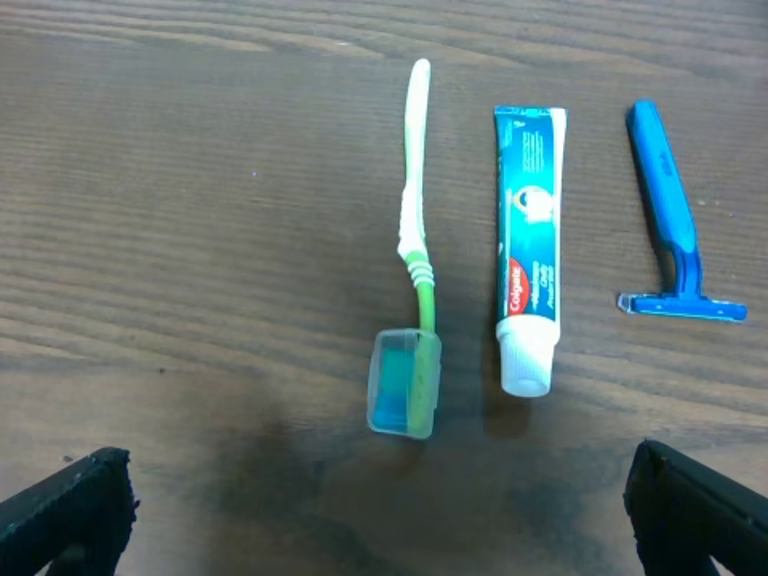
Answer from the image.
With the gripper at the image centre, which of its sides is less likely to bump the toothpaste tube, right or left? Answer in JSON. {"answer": "left"}
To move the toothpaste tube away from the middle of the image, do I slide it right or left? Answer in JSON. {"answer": "right"}
